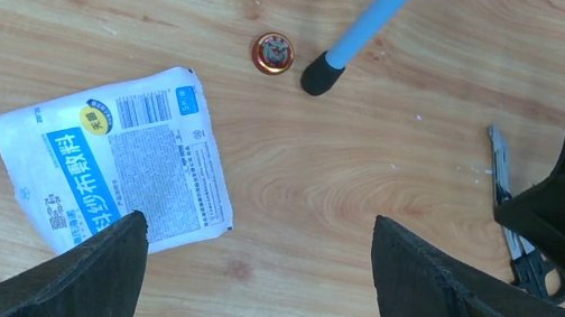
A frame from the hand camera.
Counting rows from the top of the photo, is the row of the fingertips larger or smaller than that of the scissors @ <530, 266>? smaller
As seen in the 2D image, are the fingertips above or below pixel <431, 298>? above
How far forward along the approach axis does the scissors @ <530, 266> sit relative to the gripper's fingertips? 0.089 meters
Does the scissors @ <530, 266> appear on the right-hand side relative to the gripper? yes
